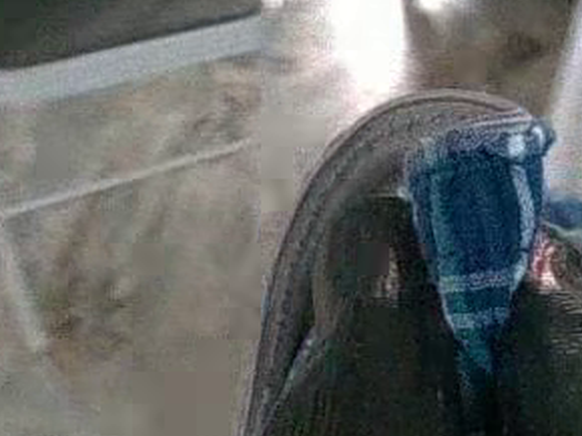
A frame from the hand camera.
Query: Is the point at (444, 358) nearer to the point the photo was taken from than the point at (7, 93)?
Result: yes
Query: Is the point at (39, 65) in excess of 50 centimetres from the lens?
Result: yes
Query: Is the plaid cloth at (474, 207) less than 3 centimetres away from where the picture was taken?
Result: no
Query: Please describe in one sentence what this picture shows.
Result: The picture shows a blue plaid cloth draped over the curved rim of a dark object, with a greyish-brown surface marked by pale lines, resembling a tiled floor, in the background.
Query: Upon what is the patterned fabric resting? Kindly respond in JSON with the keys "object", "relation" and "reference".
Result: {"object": "blue plaid cloth", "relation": "on", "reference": "curved rim of a dark object"}
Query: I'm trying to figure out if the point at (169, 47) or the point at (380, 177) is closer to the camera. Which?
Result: the point at (380, 177)
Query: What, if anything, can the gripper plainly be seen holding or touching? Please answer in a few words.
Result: Nothing; no gripper is plainly visible.
